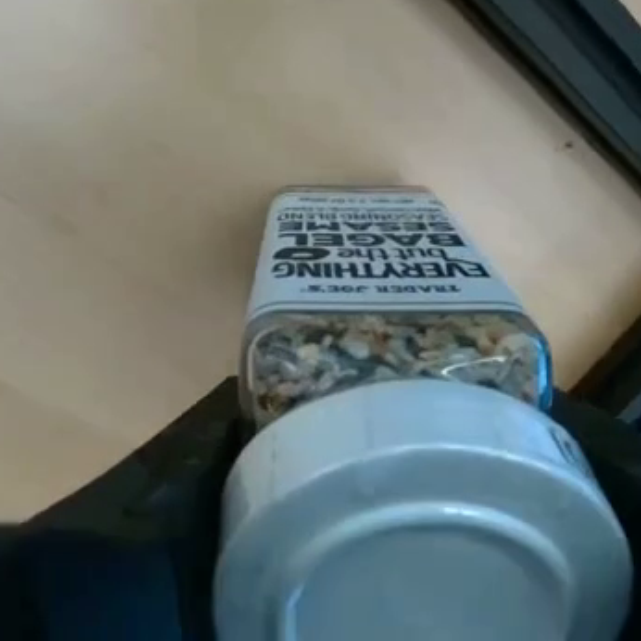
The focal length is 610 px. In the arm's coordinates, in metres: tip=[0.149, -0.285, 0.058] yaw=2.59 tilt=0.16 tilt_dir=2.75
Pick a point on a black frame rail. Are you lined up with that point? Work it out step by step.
Black frame rail: at (612, 86)
Going straight down, the gripper lands at: (371, 411)
Offset right in the picture ≈ 0.067 m
Offset up in the picture ≈ 0.057 m
Picture right, in the arm's axes = (cos(yaw), sin(yaw)) = (cos(2.59), sin(2.59)) = (-0.852, 0.524)
Picture up, in the arm's axes = (-sin(yaw), cos(yaw)) = (-0.524, -0.852)
Move = offset right * picture right + offset up * picture up = 0.067 * (-0.852, 0.524) + 0.057 * (-0.524, -0.852) = (-0.087, -0.013) m
Goal = tip + move = (0.149, -0.285) + (-0.087, -0.013) = (0.062, -0.298) m
Length of the move = sqrt((-0.087)^2 + (-0.013)^2) = 0.088 m
Lined up (within 0.02 m)? 0.088 >= 0.02, so no
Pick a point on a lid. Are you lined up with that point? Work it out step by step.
Lid: at (419, 512)
Going straight down, the gripper lands at: (371, 411)
Offset right in the picture ≈ -0.008 m (measured in the arm's xy plane; from this camera angle, the point appears right of the landing spot)
Offset up in the picture ≈ 0.014 m (measured in the arm's xy plane; from this camera angle, the point appears below the landing spot)
Picture right, in the arm's axes = (cos(yaw), sin(yaw)) = (cos(2.59), sin(2.59)) = (-0.852, 0.524)
Picture up, in the arm's axes = (-sin(yaw), cos(yaw)) = (-0.524, -0.852)
Move = offset right * picture right + offset up * picture up = -0.008 * (-0.852, 0.524) + 0.014 * (-0.524, -0.852) = (-0.001, -0.016) m
Goal = tip + move = (0.149, -0.285) + (-0.001, -0.016) = (0.148, -0.301) m
Length of the move = sqrt((-0.001)^2 + (-0.016)^2) = 0.016 m
Lined up (within 0.02 m)? 0.016 < 0.02, so yes
